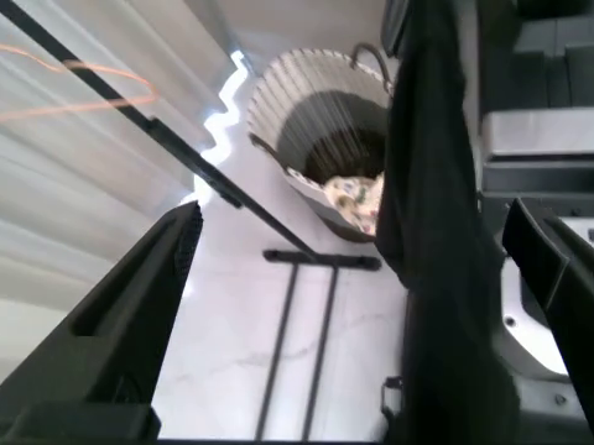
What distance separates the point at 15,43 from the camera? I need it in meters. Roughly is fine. Somewhere near 1.2 m.
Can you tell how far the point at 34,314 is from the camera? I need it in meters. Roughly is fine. It's about 1.2 m away.
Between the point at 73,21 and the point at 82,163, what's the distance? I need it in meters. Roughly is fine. It's about 0.4 m.
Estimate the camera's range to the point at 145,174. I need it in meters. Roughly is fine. About 1.6 m.
